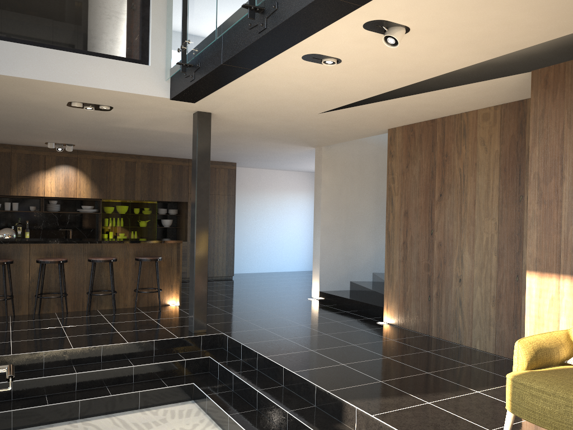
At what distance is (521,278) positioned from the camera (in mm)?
5083

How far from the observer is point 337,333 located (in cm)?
616

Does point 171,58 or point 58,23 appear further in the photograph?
point 58,23

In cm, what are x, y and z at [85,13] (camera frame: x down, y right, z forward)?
(-997, -962, 2379)

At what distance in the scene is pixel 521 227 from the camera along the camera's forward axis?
5.10m

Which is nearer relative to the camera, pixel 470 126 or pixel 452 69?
pixel 452 69

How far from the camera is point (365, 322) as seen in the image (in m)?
6.87

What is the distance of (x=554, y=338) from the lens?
11.0 feet

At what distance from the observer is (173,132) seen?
757cm

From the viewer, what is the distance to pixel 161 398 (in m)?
5.12

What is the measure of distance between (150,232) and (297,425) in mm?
7825

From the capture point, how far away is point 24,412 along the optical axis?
14.8 feet

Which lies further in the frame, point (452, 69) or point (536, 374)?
point (452, 69)

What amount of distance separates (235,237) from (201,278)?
21.3 feet

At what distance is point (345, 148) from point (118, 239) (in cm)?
416

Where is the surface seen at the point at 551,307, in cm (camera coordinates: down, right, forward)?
(68, 211, 396)

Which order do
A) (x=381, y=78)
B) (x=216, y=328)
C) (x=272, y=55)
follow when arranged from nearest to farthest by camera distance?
(x=272, y=55)
(x=381, y=78)
(x=216, y=328)

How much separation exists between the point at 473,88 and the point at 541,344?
256 centimetres

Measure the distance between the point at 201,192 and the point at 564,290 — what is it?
397 centimetres

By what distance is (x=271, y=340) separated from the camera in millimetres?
5745

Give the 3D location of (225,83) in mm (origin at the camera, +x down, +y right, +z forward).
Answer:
(-1304, -572, 4671)

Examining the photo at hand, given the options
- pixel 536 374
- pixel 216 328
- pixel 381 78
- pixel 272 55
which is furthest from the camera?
pixel 216 328

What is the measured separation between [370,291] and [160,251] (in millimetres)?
3403
